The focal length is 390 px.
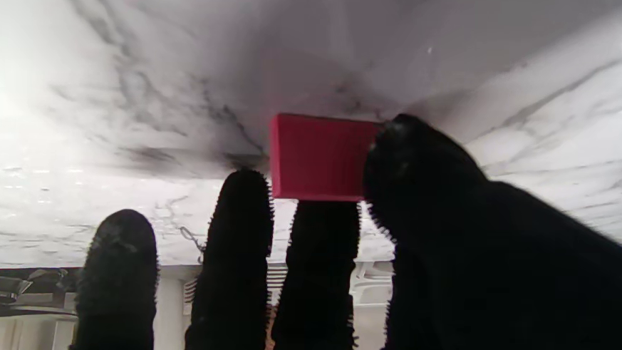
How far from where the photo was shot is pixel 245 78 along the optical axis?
0.252ft

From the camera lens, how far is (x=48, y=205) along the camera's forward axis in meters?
0.162

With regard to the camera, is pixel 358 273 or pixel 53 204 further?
pixel 358 273

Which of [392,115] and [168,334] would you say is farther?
[168,334]

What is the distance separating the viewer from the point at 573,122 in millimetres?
112

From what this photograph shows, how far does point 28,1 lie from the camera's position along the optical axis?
0.053m

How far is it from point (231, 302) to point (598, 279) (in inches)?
2.92

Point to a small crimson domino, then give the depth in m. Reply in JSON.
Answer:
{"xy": [318, 157], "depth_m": 0.085}

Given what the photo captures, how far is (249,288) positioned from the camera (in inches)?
3.84

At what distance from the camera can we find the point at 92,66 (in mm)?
68

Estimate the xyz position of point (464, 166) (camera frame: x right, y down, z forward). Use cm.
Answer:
(2.5, -0.1, 6.5)

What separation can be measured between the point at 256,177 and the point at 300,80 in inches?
1.46

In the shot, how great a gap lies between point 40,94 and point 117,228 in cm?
3.6

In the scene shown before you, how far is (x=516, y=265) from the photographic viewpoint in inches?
2.03

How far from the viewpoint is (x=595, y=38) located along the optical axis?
0.239 feet

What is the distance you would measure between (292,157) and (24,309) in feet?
1.806

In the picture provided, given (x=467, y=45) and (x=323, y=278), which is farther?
(x=323, y=278)

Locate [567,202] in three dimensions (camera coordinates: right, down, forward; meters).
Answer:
(0.152, 0.017, 0.236)
